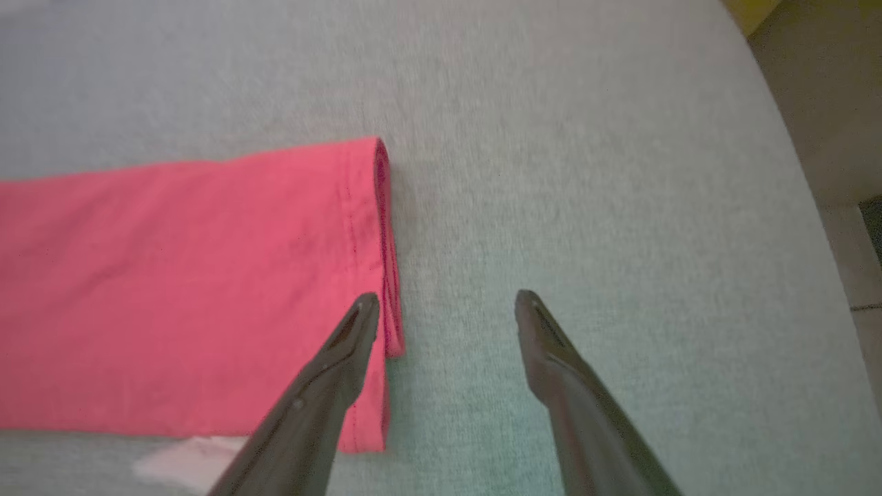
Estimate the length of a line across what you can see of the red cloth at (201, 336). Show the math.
True span ≈ 12.5 cm
Endpoints: (201, 162), (201, 435)
Apparent span = 435 − 162 = 273 px
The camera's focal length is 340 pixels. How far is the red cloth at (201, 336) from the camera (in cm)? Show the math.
Depth = focal length × true span / apparent span = 340 × 12.5 / 273 = 15.6 cm
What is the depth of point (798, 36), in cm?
37.7
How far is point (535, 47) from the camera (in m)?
0.196
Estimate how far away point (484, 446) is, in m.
0.144
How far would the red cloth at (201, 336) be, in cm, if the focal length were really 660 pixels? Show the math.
Depth = focal length × true span / apparent span = 660 × 12.5 / 273 = 30.2 cm
